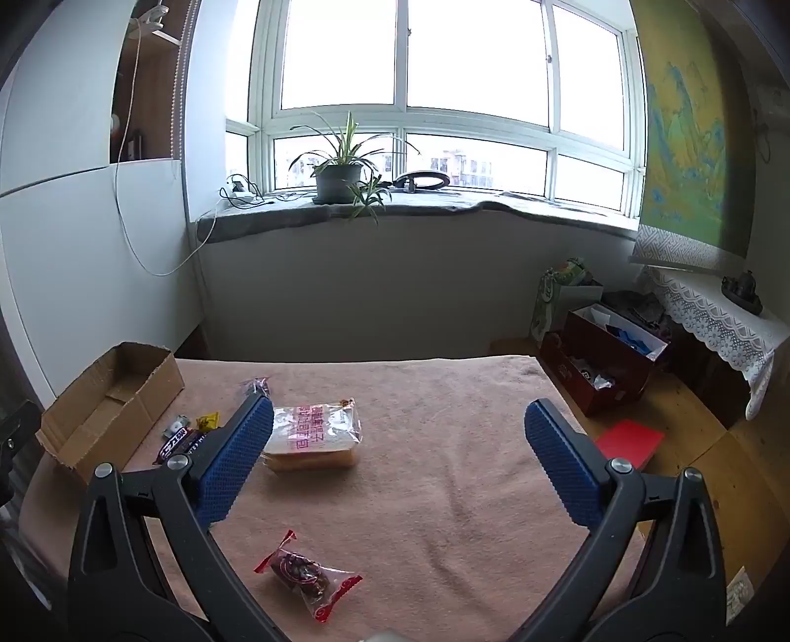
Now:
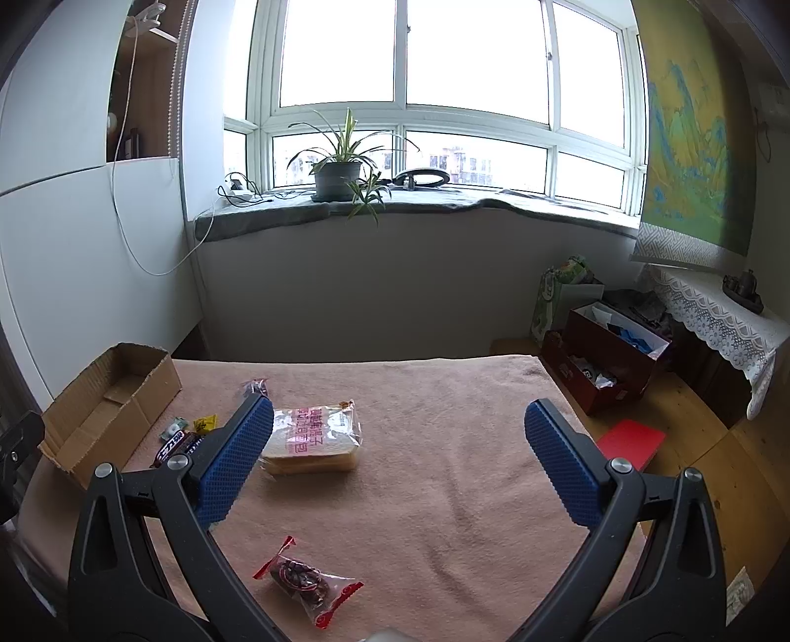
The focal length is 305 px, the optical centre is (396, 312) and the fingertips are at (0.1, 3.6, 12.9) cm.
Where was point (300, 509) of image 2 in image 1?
[301, 505]
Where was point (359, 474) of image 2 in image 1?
[358, 470]
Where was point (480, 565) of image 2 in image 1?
[477, 560]
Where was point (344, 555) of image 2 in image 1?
[343, 550]
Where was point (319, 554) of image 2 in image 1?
[319, 548]
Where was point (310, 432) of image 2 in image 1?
[311, 429]
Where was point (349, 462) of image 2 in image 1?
[349, 459]
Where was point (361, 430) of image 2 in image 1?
[361, 428]
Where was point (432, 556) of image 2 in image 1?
[430, 551]
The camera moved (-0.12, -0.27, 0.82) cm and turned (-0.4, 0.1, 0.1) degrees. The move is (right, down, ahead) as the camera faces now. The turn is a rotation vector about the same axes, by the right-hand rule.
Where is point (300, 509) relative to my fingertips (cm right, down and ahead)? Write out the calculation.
Same point in image 1: (301, 505)
Lens distortion: too large to triangulate
Depth: about 23.9 cm
Right of the camera: about -9.3 cm
Down from the camera: about 19.2 cm
From the fingertips = (right, down, depth) - fingertips = (-9.3, 19.2, 23.9) - (0.1, 3.6, 12.9) = (-9.4, 15.6, 11.0) cm
Between the fingers? no
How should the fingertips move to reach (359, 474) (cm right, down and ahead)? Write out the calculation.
Same point in image 1: (358, 470)
Lens distortion: too large to triangulate
Depth: about 28.6 cm
Right of the camera: about -4.0 cm
Down from the camera: about 17.1 cm
From the fingertips = (right, down, depth) - fingertips = (-4.0, 17.1, 28.6) - (0.1, 3.6, 12.9) = (-4.1, 13.5, 15.7) cm
Between the fingers? no
